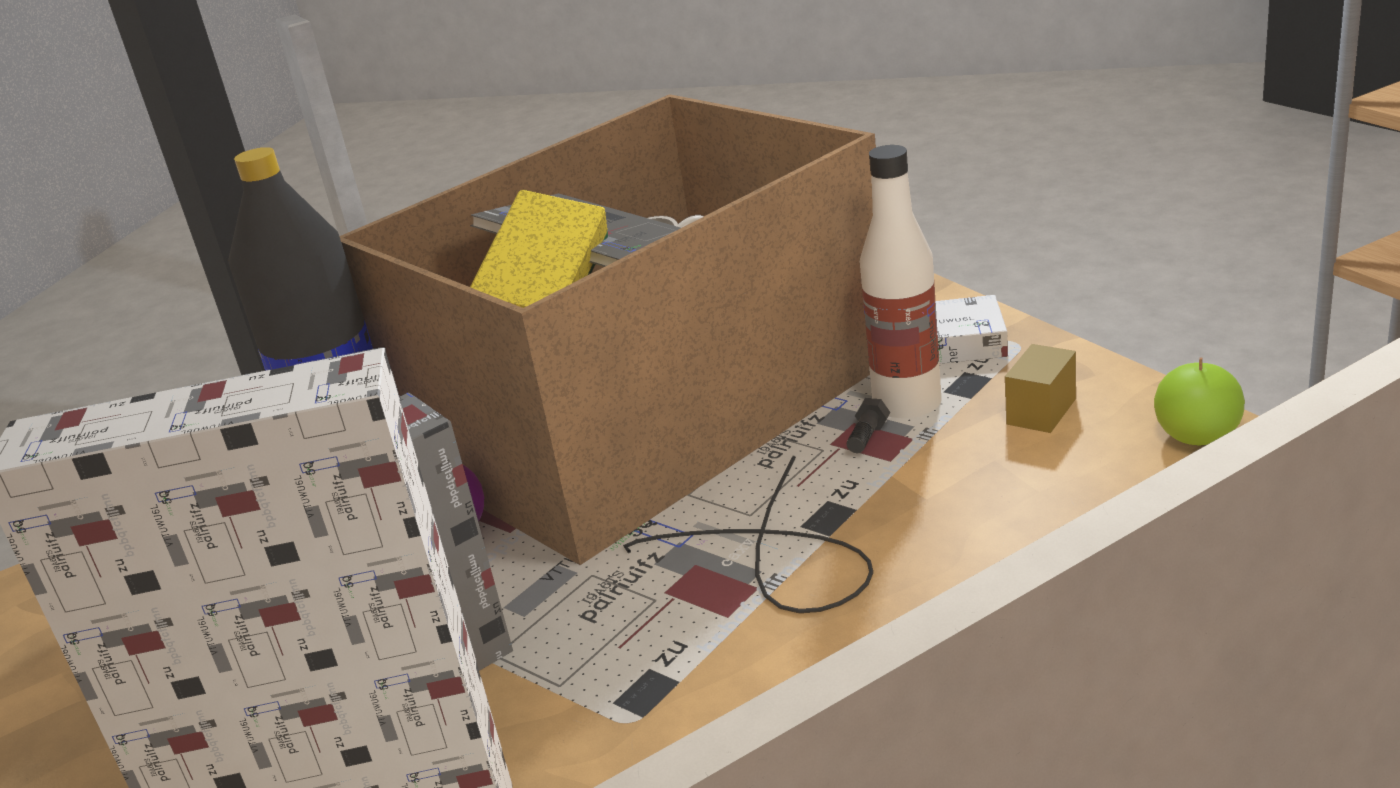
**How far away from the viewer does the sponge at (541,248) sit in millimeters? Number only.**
1066

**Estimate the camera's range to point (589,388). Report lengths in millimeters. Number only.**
1010

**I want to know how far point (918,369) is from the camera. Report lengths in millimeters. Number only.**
1149

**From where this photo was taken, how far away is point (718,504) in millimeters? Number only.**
1100

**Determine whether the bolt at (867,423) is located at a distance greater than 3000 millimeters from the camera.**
no

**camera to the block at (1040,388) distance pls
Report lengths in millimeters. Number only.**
1104

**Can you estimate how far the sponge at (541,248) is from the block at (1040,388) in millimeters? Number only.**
416

